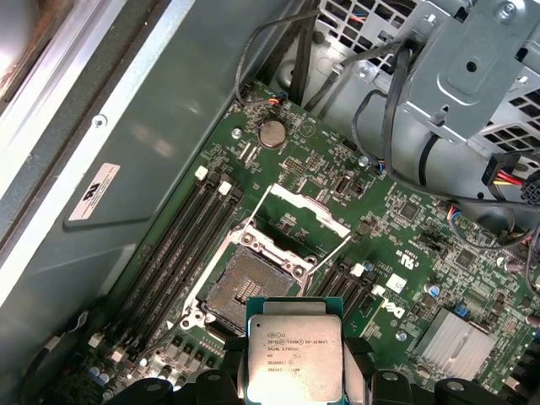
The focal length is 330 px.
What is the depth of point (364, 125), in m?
0.27
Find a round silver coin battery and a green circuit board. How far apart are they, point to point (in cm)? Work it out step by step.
Round silver coin battery: pixel (272, 133), depth ≈ 25.6 cm
Green circuit board: pixel (397, 254), depth ≈ 26.1 cm
Gap across the image ≈ 13.6 cm
Depth gap = 26.1 − 25.6 = 0.5 cm
Total distance = √(gap across the image² + depth gap²) = √(13.6² + 0.5²) = 13.6 cm
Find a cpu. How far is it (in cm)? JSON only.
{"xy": [294, 359], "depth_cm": 14.3}
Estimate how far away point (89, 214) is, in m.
0.16
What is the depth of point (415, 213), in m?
0.26
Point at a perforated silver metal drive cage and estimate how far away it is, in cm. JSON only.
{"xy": [472, 67], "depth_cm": 17.8}
